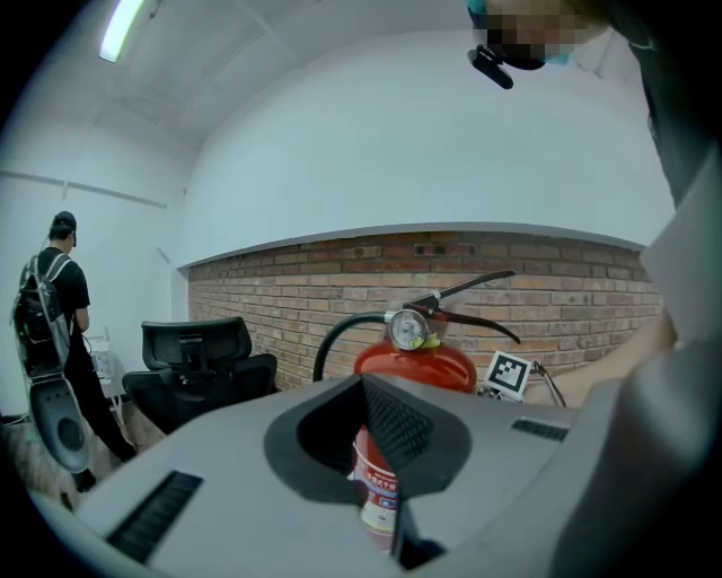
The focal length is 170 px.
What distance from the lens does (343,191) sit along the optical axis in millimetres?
574

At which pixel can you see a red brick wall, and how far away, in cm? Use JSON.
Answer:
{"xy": [282, 282], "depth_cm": 86.8}

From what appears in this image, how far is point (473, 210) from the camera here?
0.43m

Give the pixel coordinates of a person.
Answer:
(75, 288)

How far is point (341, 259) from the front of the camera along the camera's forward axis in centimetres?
74.3

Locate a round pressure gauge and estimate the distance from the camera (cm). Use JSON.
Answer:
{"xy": [405, 329], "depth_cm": 14.8}

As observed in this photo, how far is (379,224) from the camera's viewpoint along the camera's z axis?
0.53 meters

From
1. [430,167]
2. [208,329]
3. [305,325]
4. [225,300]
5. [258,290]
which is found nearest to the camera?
[208,329]

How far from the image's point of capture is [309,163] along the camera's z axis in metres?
0.63

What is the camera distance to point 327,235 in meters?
0.64

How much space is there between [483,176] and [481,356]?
2.038ft

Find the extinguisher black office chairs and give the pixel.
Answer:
(203, 362)

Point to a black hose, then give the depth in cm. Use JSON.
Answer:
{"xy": [331, 338], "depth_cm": 21.7}

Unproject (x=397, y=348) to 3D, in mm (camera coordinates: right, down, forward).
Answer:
(36, 54, 153)

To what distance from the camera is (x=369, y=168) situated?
1.763ft

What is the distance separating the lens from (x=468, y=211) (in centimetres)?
43.3

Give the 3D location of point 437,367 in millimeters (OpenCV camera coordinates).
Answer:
(70, 70, 138)

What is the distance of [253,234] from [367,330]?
72.4 centimetres

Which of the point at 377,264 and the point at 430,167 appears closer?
the point at 430,167

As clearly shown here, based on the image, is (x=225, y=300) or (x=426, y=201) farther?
(x=225, y=300)

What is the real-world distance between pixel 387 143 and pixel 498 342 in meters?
0.84

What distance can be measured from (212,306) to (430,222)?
1.66 m
